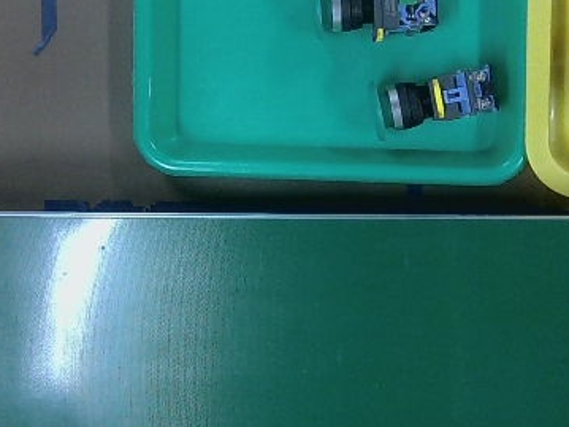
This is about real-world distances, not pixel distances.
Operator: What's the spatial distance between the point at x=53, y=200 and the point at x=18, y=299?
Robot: Approximately 8.8 cm
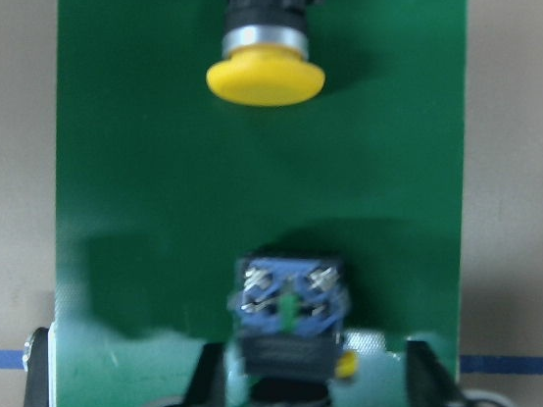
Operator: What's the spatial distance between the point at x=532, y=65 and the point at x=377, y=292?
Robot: Approximately 16.0 cm
